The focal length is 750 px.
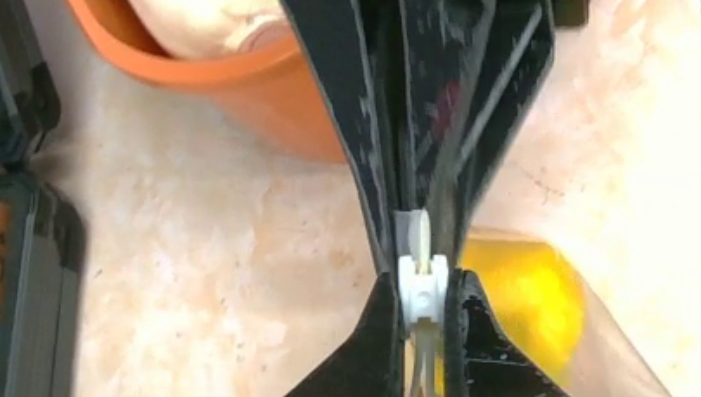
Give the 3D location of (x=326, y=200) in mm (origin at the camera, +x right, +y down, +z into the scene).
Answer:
(-13, 1, 438)

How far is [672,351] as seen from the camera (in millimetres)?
359

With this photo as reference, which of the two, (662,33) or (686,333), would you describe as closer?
(686,333)

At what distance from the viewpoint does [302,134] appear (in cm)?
37.4

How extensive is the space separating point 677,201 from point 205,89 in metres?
0.25

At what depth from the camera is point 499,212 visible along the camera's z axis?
40.4cm

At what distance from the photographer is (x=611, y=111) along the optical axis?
403mm

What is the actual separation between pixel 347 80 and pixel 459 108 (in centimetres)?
2.3

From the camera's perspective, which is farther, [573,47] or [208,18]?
[573,47]

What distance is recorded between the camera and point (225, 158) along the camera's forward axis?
1.524ft

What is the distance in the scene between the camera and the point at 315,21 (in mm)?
140

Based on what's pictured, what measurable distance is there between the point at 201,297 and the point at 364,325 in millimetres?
340

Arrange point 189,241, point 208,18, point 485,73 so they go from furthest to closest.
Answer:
point 189,241
point 208,18
point 485,73

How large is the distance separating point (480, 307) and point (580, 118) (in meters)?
0.31

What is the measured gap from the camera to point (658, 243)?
0.38 metres

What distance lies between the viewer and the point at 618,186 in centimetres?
39.0

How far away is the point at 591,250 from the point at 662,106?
0.09 m

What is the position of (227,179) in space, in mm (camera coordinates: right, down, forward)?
(-72, -12, 460)

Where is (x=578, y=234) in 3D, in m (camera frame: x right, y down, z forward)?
(0.122, 0.019, 0.389)

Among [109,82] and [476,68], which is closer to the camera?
[476,68]

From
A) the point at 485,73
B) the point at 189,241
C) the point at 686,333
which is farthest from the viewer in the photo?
the point at 189,241

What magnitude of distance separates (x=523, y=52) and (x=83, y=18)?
7.62 inches

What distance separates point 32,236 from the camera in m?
0.43
